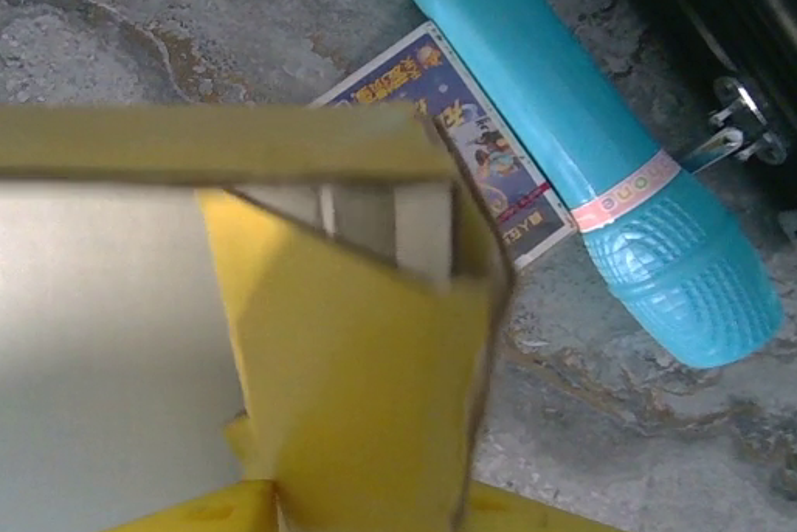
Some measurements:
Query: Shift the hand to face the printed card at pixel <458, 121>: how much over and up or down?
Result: 0.039 meters to the right / 0.032 meters up.
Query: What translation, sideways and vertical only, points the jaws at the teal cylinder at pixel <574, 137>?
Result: 0.074 meters to the right / 0.029 meters up.
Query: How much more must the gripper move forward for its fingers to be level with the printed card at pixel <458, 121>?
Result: 0.140 meters.
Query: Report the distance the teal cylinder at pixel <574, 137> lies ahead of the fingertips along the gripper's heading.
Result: 0.127 meters.
